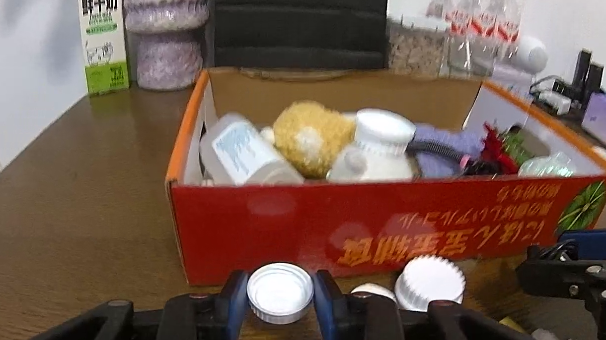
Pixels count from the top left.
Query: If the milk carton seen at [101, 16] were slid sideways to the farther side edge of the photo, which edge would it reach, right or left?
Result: Right
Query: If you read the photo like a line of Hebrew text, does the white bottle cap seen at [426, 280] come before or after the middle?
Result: Before
